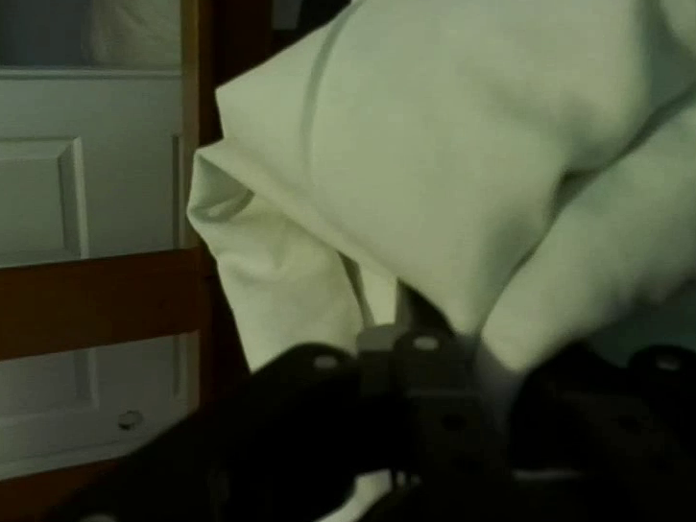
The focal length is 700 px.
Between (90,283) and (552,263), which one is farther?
(90,283)

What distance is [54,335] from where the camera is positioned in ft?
2.229

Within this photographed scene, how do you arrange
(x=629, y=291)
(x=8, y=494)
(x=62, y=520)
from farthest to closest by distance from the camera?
1. (x=8, y=494)
2. (x=629, y=291)
3. (x=62, y=520)

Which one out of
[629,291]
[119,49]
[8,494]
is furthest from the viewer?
[119,49]

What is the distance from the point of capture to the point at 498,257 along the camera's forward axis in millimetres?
136

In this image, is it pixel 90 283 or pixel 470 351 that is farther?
pixel 90 283

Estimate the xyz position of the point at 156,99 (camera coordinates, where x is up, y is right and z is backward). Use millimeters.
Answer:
(302, -356, -1287)

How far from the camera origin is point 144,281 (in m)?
0.689

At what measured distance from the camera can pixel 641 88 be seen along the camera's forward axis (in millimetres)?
129

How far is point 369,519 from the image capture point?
9.0cm

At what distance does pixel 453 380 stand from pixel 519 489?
28mm

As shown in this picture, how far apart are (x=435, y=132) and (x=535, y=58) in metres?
0.024

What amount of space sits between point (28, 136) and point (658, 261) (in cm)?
116.2

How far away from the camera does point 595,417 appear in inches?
3.98

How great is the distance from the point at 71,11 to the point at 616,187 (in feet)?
6.129

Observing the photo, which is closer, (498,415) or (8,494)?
(498,415)

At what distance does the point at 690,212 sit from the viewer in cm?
12.9

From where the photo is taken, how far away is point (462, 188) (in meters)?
0.139

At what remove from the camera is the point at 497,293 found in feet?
0.454

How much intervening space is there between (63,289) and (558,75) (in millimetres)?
621

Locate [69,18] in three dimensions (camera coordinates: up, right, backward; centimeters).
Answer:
(61.3, -70.4, -173.2)

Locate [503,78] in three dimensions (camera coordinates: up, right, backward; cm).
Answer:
(3.6, 3.0, -13.8)

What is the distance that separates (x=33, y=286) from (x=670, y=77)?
639 mm
